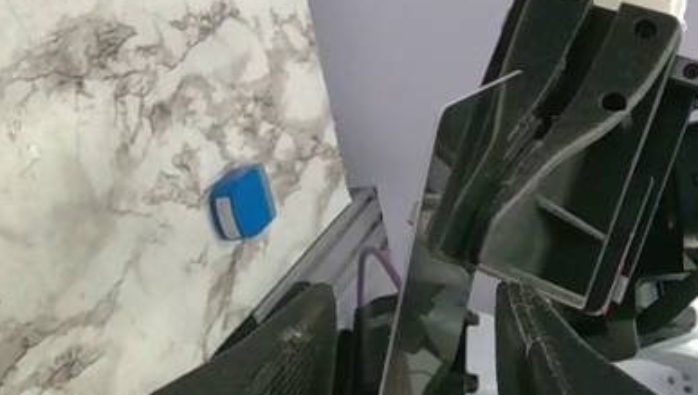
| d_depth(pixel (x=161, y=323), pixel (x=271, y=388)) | 37.8 centimetres |
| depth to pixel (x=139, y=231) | 46.3 centimetres |
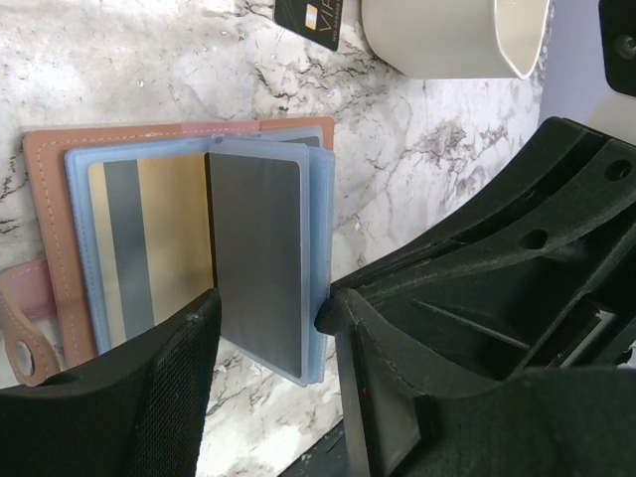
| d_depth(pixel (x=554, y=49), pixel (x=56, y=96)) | 50.8 centimetres |
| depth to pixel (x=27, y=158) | 13.0 centimetres |
